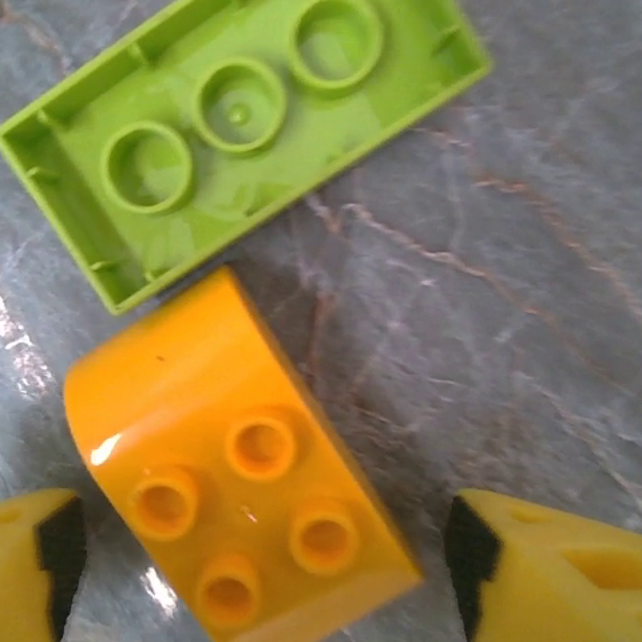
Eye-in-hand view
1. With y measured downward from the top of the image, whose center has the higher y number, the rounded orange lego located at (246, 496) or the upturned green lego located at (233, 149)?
the rounded orange lego
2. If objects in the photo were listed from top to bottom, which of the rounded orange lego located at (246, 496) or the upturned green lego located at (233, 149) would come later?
the rounded orange lego
